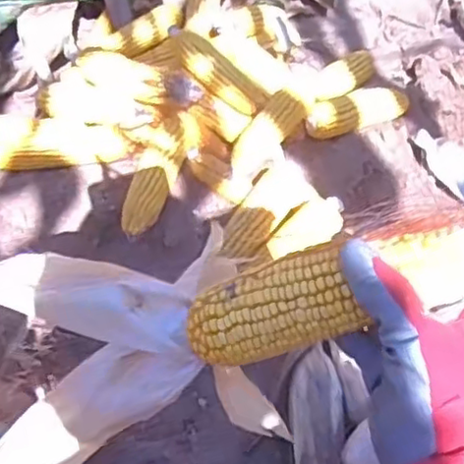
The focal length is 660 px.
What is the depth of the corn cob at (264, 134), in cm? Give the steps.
Endpoints: (300, 93), (231, 174)
Actual size ≈ 14.4 cm
Size in the image = √((300 - 231)² + (174 - 93)²) = 106 px
Distance = focal length × actual size / size in the image = 660 × 14.4 / 106 = 89.7 cm
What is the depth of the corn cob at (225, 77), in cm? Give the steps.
Endpoints: (171, 33), (258, 111)
Actual size ≈ 16.1 cm
Size in the image = √((258 - 171)² + (111 - 33)²) = 117 px
Distance = focal length × actual size / size in the image = 660 × 16.1 / 117 = 90.8 cm
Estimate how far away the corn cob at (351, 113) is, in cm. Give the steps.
Endpoints: (305, 127), (407, 96)
Actual size ≈ 15.0 cm
Size in the image = √((407 - 305)² + (127 - 96)²) = 107 px
Distance = focal length × actual size / size in the image = 660 × 15.0 / 107 = 92.5 cm
